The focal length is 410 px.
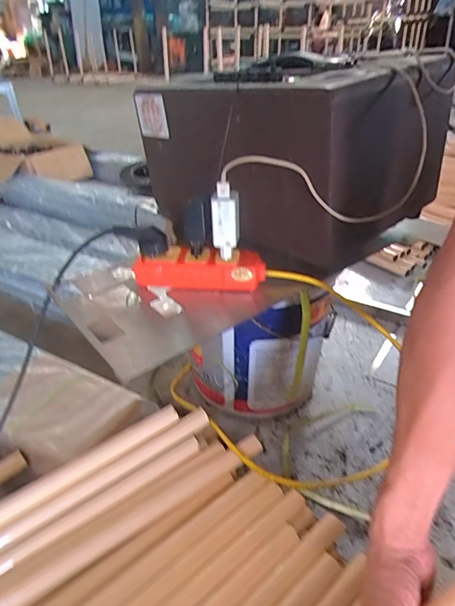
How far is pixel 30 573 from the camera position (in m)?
0.500

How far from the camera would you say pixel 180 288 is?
52.1 cm

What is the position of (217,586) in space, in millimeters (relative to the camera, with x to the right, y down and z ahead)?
(-12, 326, 476)

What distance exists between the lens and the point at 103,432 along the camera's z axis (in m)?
0.675

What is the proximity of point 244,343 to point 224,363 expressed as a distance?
0.240ft

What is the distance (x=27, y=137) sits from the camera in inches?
82.35

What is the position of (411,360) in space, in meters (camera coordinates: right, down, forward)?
(0.150, 0.047, 0.339)

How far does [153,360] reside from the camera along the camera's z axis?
0.405m

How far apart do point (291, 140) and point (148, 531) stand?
20.23 inches

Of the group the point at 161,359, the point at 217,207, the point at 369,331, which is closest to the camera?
the point at 161,359

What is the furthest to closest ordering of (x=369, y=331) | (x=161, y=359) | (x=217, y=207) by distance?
(x=369, y=331), (x=217, y=207), (x=161, y=359)

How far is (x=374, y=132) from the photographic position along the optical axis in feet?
1.568

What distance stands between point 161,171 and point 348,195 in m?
0.298

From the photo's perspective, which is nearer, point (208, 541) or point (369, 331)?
point (208, 541)

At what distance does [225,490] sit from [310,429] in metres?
0.236

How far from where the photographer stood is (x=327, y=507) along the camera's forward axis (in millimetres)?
646

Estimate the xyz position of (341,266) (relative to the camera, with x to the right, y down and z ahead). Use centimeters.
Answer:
(15.8, -5.1, 57.3)

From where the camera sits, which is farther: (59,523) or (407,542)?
(59,523)

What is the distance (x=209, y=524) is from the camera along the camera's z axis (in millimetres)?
533

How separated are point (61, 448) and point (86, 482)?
3.78 inches

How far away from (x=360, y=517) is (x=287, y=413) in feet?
0.725

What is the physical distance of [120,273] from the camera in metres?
1.098

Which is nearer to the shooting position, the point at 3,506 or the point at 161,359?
the point at 161,359
